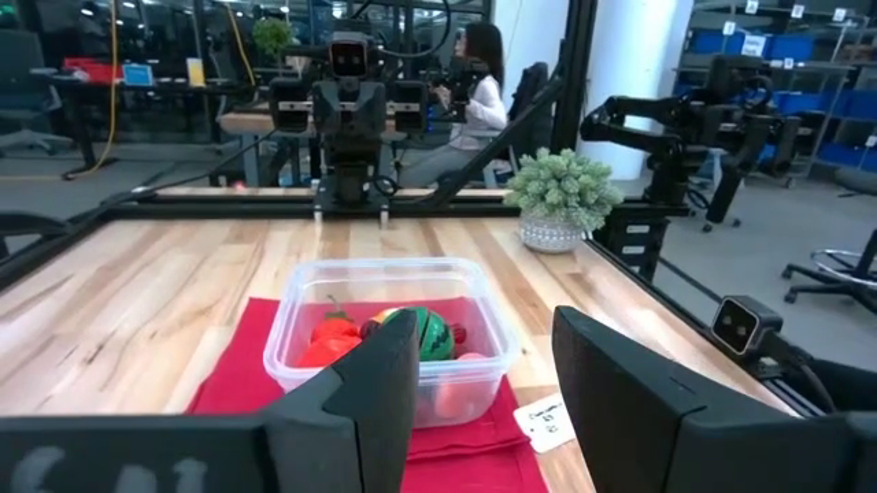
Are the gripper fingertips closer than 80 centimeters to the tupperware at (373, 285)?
Yes.
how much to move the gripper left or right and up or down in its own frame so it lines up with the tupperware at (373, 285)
7.7 centimeters to the left, then 11.9 centimeters down.
